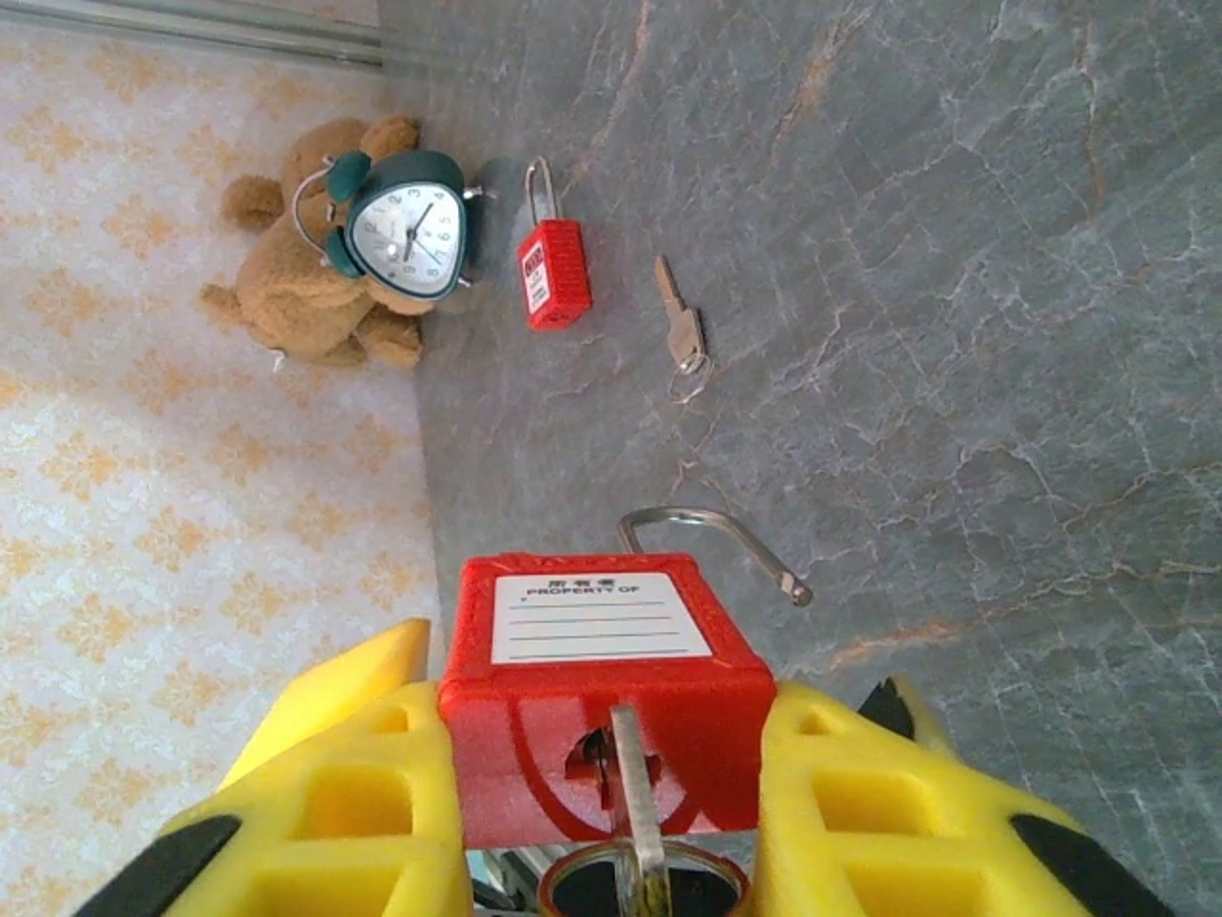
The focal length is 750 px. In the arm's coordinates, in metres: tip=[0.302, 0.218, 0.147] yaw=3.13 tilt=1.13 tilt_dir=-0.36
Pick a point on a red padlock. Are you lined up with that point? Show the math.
Red padlock: pixel (602, 652)
Spot straight below the gripper: (1187, 583)
Gap right in the picture ~ 0.002 m
Gap up in the picture ~ 0.012 m (measured parallel to the ground, though from here the point appears below the landing spot)
Picture right, in the arm's axes = (cos(yaw), sin(yaw)) = (cos(3.13), sin(3.13)) = (-1.000, 0.012)
Picture up, in the arm's axes = (-sin(yaw), cos(yaw)) = (-0.012, -1.000)
Move = gap right * picture right + gap up * picture up = 0.002 * (-1.000, 0.012) + 0.012 * (-0.012, -1.000) = (-0.002, -0.012) m
Goal = tip + move = (0.302, 0.218) + (-0.002, -0.012) = (0.300, 0.206) m
Length of the move = sqrt((-0.002)**2 + (-0.012)**2) = 0.012 m
Lined up (within 0.02 m)? 0.012 < 0.02, so yes
